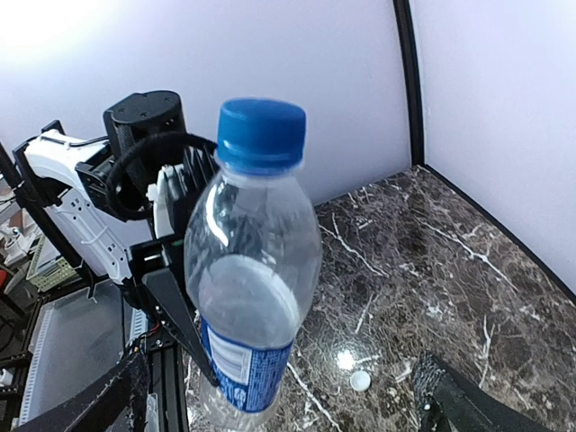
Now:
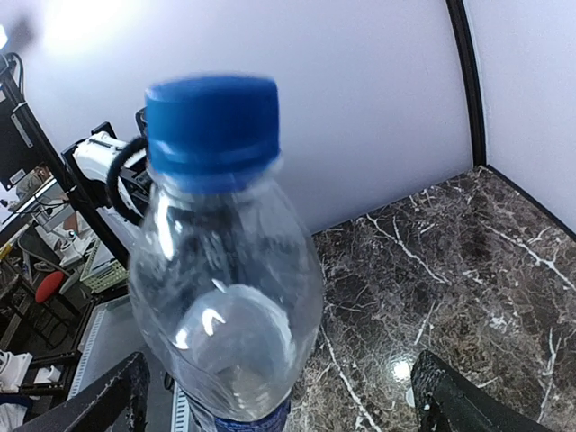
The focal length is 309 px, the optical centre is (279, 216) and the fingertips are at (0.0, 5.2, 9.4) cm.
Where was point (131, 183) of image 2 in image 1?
[89, 176]
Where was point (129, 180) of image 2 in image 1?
[86, 173]
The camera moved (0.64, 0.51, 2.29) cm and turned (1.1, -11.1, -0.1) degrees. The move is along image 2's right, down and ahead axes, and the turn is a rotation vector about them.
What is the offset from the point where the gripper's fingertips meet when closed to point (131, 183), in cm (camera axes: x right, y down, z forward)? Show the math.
Match in image 1: (89, 176)
Lens distortion: too large to triangulate
Depth ≈ 27.4 cm
Right of the camera ≈ -14.3 cm
Down from the camera ≈ -3.2 cm
Offset = (right, down, depth) - fingertips = (-14.3, -3.2, 27.4) - (0.0, 5.2, 9.4) = (-14.3, -8.4, 18.0) cm
If I closed now, would that point be between the fingertips? no
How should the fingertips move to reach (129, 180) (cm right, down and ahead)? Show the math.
Match in image 1: (86, 173)
Lens distortion: too large to triangulate
Depth ≈ 27.6 cm
Right of the camera ≈ -14.7 cm
Down from the camera ≈ -3.5 cm
Offset = (right, down, depth) - fingertips = (-14.7, -3.5, 27.6) - (0.0, 5.2, 9.4) = (-14.7, -8.7, 18.2) cm
If I closed now, would that point be between the fingertips? no
